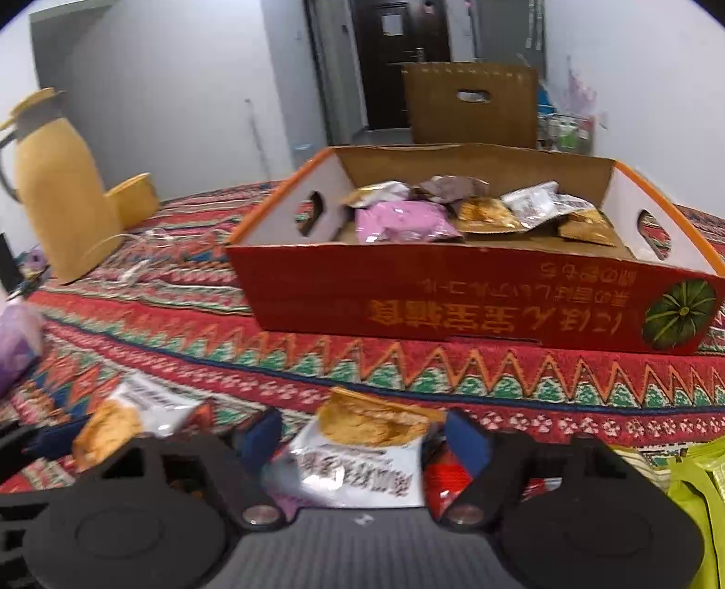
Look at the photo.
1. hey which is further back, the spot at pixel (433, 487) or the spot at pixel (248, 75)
the spot at pixel (248, 75)
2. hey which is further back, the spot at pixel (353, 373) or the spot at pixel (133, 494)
the spot at pixel (353, 373)
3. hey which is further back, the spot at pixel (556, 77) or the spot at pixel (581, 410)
the spot at pixel (556, 77)
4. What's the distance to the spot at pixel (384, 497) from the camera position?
9.9 cm
